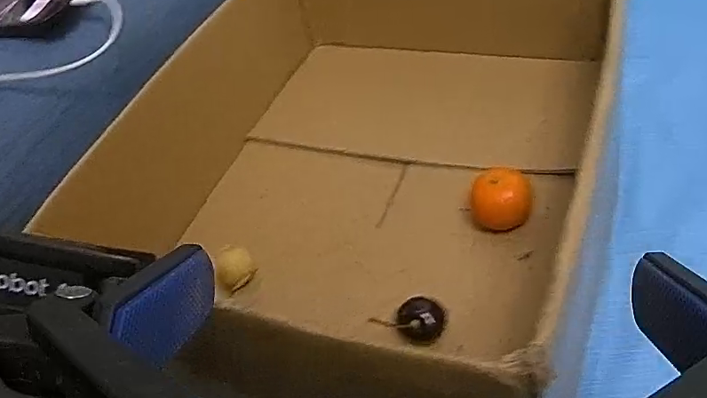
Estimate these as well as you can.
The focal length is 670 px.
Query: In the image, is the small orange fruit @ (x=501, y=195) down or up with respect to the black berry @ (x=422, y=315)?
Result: up
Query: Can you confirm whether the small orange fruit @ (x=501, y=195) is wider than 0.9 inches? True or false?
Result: true
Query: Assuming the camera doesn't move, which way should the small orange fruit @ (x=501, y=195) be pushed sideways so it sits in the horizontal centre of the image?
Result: left
